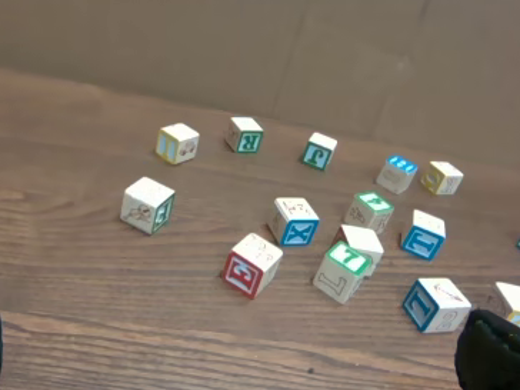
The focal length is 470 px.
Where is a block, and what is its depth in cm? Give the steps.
Location: (435, 305)
Edges: (414, 324), (454, 287)
Size in the image = √((454 - 414)² + (324 - 287)²) = 54 px
True size ≈ 4.1 cm
Distance = focal length · true size / size in the image = 470 · 4.1 / 54 = 35.7 cm
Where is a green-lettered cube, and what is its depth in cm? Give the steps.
Location: (245, 133)
Edges: (226, 135), (262, 135)
Size in the image = 262 - 226 = 36 px
True size ≈ 4.1 cm
Distance = focal length · true size / size in the image = 470 · 4.1 / 36 = 53.5 cm
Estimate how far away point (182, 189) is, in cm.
44.0
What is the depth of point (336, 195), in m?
0.497
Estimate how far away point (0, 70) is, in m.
0.571
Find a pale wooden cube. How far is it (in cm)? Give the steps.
Location: (177, 136)
Edges: (173, 164), (181, 123)
Size in the image = √((181 - 173)² + (164 - 123)²) = 42 px
True size ≈ 4.2 cm
Distance = focal length · true size / size in the image = 470 · 4.2 / 42 = 47.0 cm
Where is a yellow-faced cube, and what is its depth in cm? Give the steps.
Location: (442, 177)
Edges: (426, 169), (456, 187)
Size in the image = √((456 - 426)² + (187 - 169)²) = 35 px
True size ≈ 4.0 cm
Distance = focal length · true size / size in the image = 470 · 4.0 / 35 = 53.7 cm
